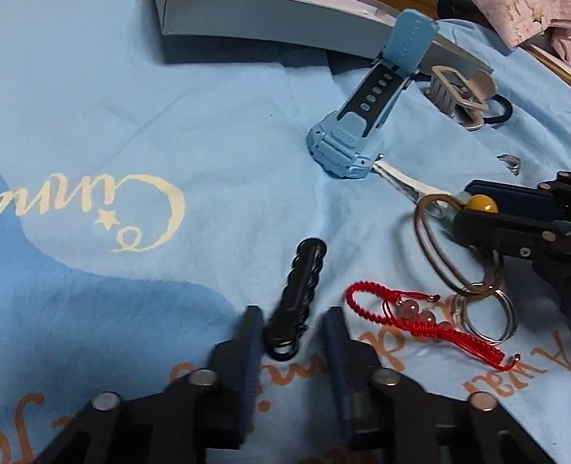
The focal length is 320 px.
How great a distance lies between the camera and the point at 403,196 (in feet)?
0.519

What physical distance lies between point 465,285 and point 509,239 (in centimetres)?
2.7

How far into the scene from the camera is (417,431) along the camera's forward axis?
2.20 inches

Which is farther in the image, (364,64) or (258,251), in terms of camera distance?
(364,64)

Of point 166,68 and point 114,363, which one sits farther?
point 166,68

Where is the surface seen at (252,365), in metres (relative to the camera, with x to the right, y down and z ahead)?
(-0.009, 0.036, 0.082)

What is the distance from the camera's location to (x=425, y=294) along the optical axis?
0.113m

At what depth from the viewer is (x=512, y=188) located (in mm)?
134

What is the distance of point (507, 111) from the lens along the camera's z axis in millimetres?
229

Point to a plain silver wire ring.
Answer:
(487, 315)

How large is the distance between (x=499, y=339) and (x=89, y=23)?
0.988 ft

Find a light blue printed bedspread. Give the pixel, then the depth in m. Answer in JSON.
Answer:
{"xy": [99, 90], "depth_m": 0.144}

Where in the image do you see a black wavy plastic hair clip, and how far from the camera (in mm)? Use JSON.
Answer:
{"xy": [299, 297], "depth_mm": 106}

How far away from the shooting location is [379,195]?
158mm

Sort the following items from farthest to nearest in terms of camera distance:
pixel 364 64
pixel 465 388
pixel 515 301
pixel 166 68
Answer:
pixel 364 64
pixel 166 68
pixel 515 301
pixel 465 388

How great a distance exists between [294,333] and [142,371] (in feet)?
0.151

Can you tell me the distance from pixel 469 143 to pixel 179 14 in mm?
205

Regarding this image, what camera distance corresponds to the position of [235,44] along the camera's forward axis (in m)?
0.203

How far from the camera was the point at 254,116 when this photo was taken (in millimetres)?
171

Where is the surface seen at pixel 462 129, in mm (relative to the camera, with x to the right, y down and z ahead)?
(131, -77, 206)
